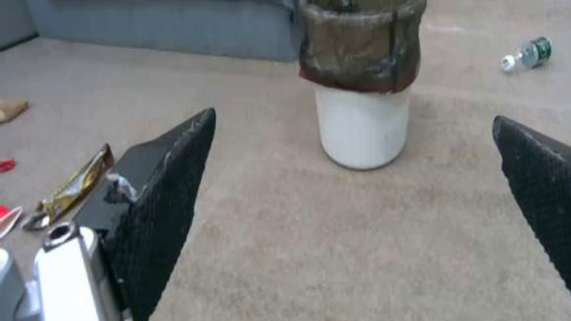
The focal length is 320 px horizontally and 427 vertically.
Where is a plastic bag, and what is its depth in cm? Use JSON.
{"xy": [362, 17], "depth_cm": 53.5}
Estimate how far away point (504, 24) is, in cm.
122.1
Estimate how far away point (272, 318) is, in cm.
46.8
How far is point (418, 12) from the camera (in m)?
0.572
